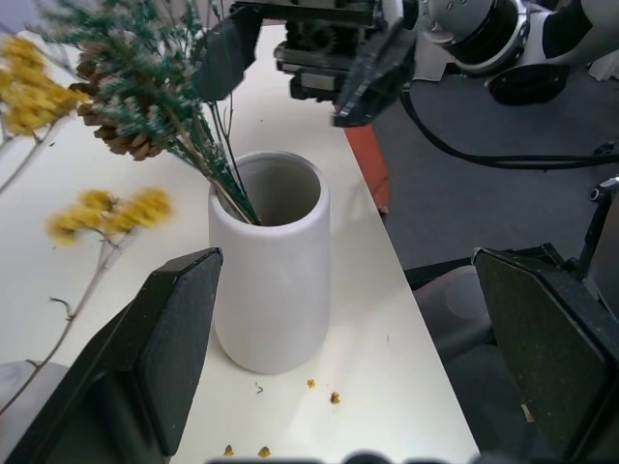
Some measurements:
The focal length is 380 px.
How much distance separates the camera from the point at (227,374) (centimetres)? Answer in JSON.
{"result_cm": 26.7}

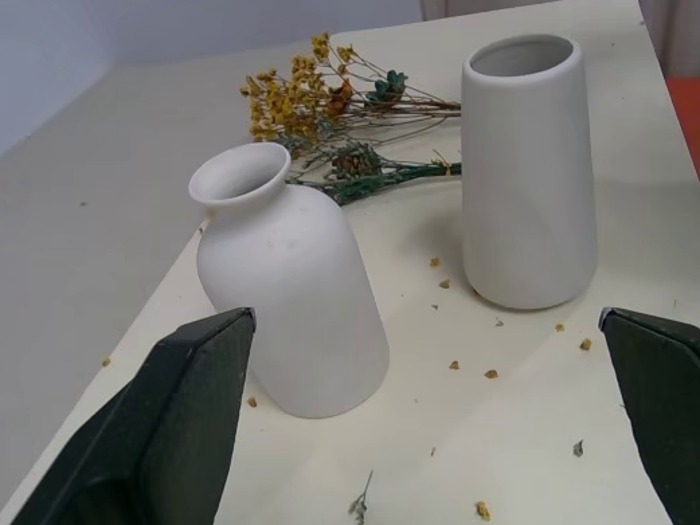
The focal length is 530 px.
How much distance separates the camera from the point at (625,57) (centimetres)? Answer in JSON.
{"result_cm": 52.9}

